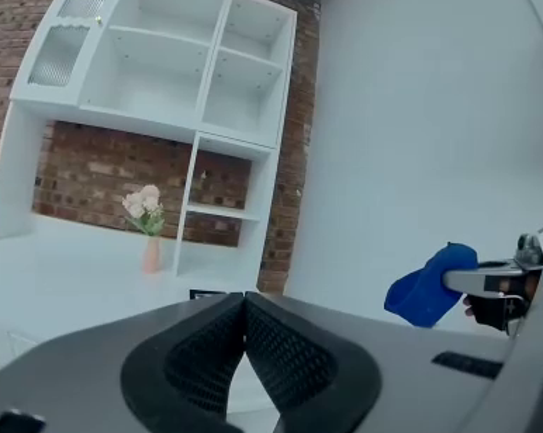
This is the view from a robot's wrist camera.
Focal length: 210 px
What distance separates point (144, 284) from the camera?
A) 210 centimeters
B) 30 centimeters
C) 110 centimeters
D) 58 centimeters
D
Which is at a greater distance from the camera, the cloth at (429, 284) or point (374, 290)?
A) the cloth at (429, 284)
B) point (374, 290)
B
If I'm looking through this camera, how far away is point (320, 159)?
A) 49 centimeters
B) 22 centimeters
C) 107 centimeters
C
Depth-wise, point (238, 357) or point (273, 146): which comes first?
A) point (238, 357)
B) point (273, 146)
A
What is the depth value of point (421, 111)?
A) 32 centimeters
B) 61 centimeters
B
What depth does the camera see point (265, 265) at?
A) 18 centimeters
B) 33 centimeters
C) 116 centimeters
D) 62 centimeters
C
